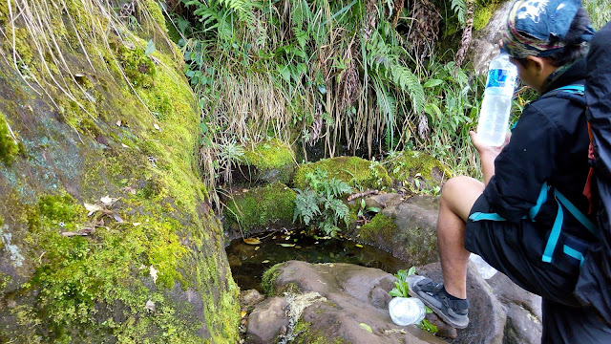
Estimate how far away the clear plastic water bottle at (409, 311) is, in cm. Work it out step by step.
Opposite edges: (388, 311), (426, 311)
True span ~ 25.1 cm
Span in the image = 426 - 388 = 38 px
Focal length ~ 410 px
Depth = focal length * true span / span in the image = 410 * 25.1 / 38 = 270.8 cm
